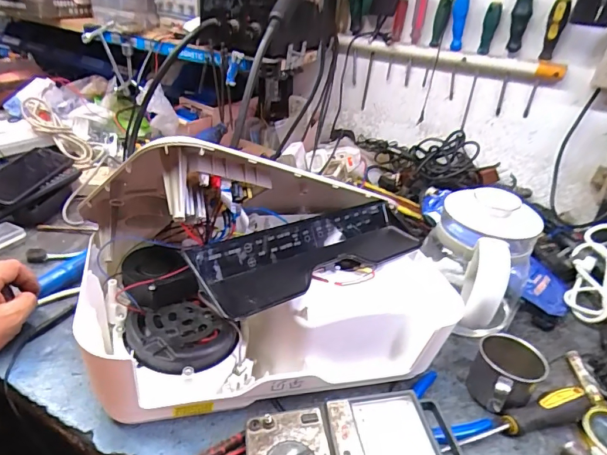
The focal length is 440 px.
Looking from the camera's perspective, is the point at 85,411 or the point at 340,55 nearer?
the point at 85,411

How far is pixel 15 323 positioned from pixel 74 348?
0.231ft

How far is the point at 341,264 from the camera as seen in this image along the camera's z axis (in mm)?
499

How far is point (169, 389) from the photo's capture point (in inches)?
16.57

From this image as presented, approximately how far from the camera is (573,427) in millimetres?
512

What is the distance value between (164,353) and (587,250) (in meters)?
0.707

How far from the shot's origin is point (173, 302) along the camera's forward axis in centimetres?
49.0

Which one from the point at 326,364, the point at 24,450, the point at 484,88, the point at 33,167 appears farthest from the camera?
the point at 33,167

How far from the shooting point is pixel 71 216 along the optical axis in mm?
759

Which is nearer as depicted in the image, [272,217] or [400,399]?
[400,399]

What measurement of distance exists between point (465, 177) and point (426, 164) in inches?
3.02

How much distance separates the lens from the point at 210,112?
96.7 cm

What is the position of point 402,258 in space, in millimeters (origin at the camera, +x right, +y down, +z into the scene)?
(119, 37, 541)

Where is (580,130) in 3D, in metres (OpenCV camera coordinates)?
(0.497, -0.175, 0.832)

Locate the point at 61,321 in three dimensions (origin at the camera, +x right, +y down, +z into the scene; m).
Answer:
(-0.306, 0.119, 0.533)

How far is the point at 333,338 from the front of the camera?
1.490ft

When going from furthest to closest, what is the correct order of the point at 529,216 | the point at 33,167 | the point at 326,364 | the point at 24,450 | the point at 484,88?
the point at 33,167
the point at 24,450
the point at 484,88
the point at 529,216
the point at 326,364

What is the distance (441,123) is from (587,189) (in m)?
0.299

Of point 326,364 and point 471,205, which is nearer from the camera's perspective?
point 326,364

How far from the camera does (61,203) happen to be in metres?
0.751

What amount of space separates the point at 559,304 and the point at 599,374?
0.562 ft

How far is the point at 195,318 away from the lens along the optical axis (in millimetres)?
475

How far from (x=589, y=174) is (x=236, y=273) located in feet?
2.490
